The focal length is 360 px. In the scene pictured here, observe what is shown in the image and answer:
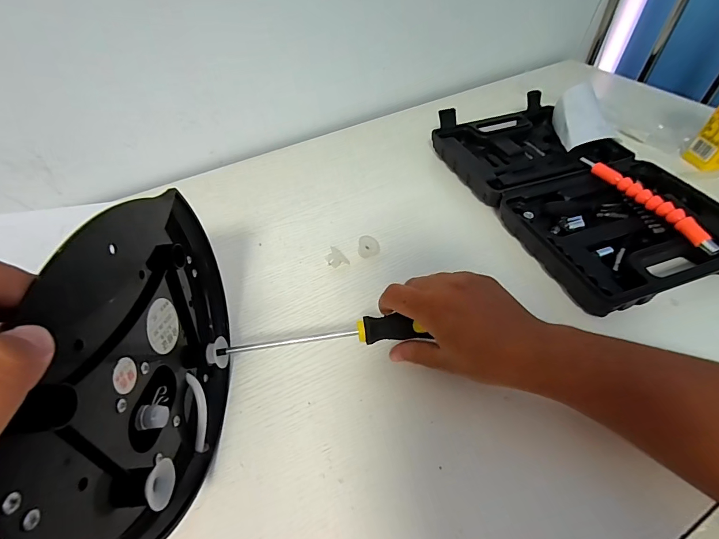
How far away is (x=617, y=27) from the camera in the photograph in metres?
0.865

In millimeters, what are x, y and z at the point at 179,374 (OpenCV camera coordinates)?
(-136, 79, 275)

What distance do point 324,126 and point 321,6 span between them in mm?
258

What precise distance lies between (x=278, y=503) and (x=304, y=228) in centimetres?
28.6

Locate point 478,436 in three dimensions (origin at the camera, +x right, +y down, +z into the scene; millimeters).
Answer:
(91, 127, 278)

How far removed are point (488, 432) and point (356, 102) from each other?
87.9 centimetres

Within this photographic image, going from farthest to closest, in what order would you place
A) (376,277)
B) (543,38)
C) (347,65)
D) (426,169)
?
(347,65), (543,38), (426,169), (376,277)

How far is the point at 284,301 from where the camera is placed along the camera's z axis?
375 millimetres

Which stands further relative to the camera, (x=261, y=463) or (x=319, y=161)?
(x=319, y=161)

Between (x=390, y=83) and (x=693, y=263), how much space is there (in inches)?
30.30

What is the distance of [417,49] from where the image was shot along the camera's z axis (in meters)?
0.879

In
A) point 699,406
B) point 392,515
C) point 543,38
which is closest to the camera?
point 699,406

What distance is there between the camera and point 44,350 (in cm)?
12.7

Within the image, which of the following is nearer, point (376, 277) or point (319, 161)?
point (376, 277)

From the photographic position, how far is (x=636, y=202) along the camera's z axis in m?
0.404

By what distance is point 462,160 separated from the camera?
0.474 meters

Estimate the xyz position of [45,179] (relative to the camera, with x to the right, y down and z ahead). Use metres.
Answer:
(-0.401, -0.114, 0.466)

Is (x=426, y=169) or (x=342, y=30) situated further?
(x=342, y=30)

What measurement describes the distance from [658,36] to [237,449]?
102.7 centimetres

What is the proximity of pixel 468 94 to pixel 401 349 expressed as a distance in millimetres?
624

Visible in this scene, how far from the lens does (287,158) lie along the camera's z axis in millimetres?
566

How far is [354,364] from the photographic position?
318 millimetres

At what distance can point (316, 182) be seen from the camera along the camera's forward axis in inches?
20.18
